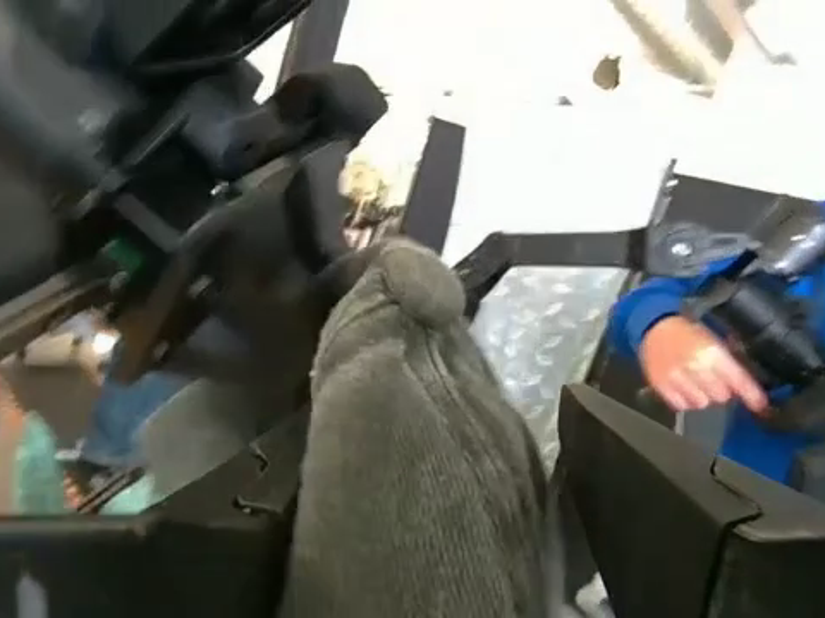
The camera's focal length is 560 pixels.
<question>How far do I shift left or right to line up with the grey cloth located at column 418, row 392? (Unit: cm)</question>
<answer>Left: 1.1 cm</answer>
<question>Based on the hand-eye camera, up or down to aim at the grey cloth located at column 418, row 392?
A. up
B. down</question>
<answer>A. up</answer>
